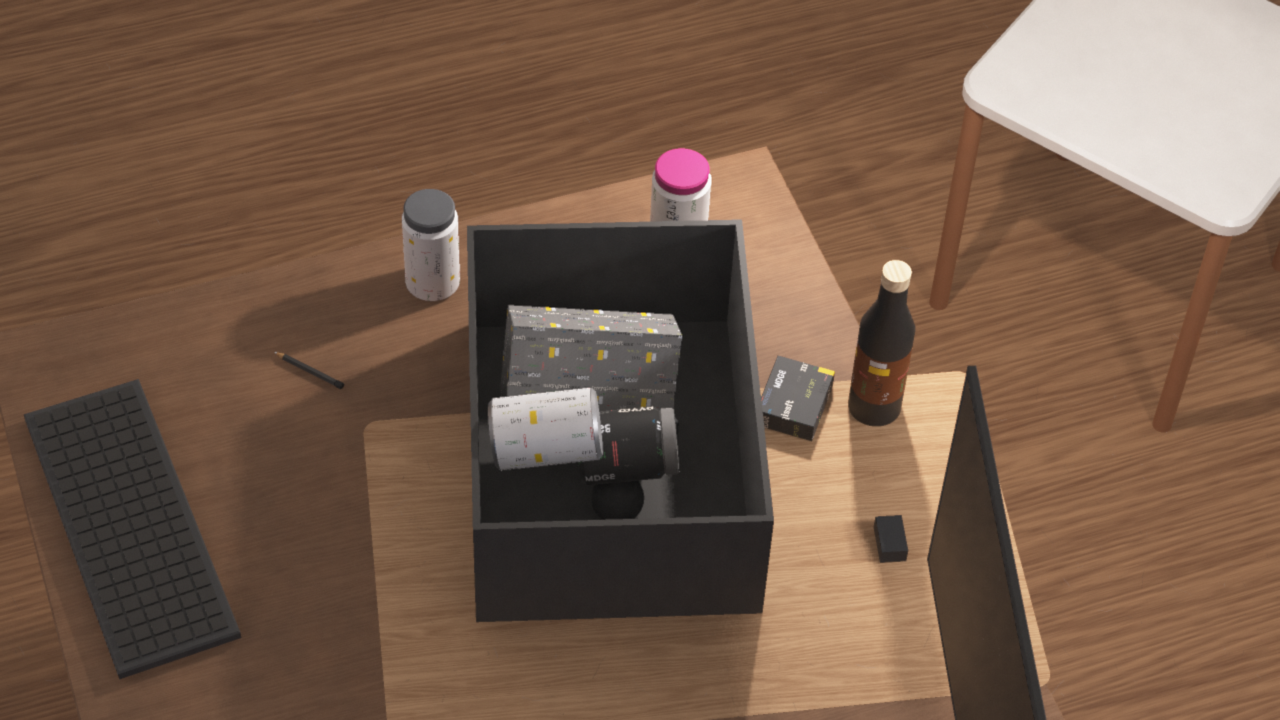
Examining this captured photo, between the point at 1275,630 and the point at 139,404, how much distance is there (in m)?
1.617

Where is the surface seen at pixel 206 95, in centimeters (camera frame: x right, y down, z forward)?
(-68.6, -41.9, 412.4)

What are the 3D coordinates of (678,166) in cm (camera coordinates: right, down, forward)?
(4.3, -21.8, 293.2)

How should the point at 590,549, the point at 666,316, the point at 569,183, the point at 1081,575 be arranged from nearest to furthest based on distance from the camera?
the point at 590,549, the point at 666,316, the point at 1081,575, the point at 569,183

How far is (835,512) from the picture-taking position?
2.813m

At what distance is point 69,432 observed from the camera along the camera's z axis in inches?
111.44

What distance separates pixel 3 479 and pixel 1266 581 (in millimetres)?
1767

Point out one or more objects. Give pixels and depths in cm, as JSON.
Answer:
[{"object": "pencil", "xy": [311, 370], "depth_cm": 290.2}]

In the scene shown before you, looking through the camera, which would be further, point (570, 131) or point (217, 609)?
point (570, 131)

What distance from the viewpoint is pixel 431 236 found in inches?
113.70

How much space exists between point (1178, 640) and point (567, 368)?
1.194 m

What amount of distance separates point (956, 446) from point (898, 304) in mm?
316

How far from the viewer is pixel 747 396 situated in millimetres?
2761

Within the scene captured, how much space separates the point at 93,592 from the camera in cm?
270.4

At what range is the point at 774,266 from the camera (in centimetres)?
302.8

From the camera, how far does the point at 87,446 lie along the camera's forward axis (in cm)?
281.6

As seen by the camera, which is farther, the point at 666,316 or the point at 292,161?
the point at 292,161

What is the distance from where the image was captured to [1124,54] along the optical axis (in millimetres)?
3593
